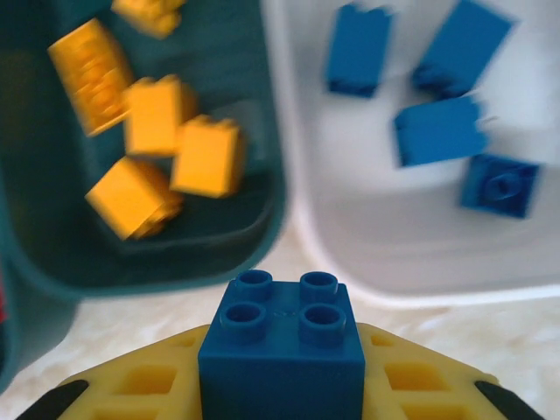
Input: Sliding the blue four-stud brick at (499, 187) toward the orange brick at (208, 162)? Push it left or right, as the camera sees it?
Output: left
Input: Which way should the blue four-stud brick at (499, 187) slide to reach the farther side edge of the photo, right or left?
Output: left
